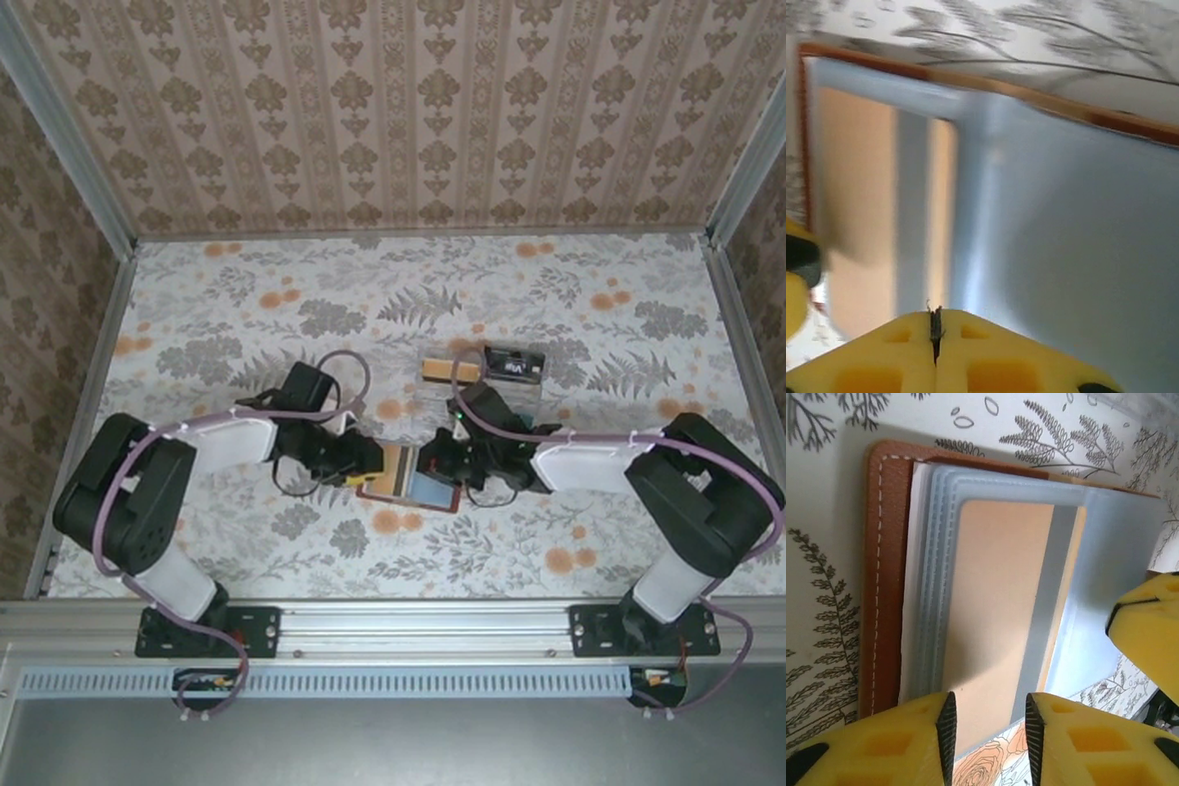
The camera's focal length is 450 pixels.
Lateral offset, tool tip to the tan card at (856,198) (meters)? Round it.
Answer:
Left 0.02 metres
Would moving the gripper 0.1 metres in its pointing direction leave it still before the tan card at (856,198)?
Answer:
No
